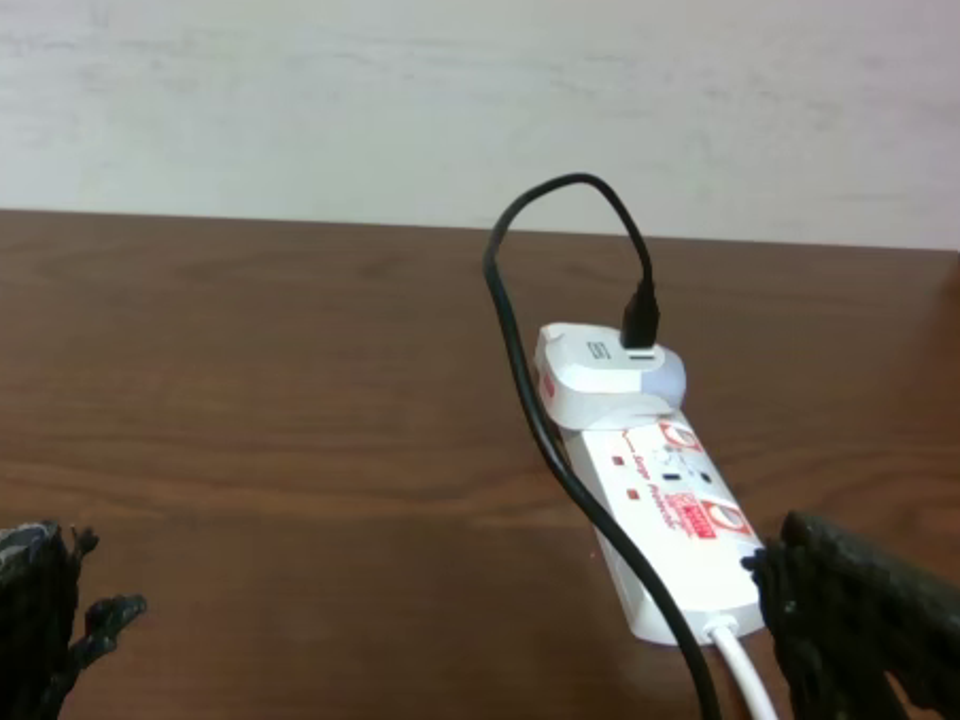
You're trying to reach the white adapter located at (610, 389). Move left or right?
right

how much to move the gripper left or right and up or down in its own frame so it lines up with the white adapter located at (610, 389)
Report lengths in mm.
right 97mm; down 92mm

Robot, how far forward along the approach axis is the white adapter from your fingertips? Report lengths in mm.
approximately 221mm

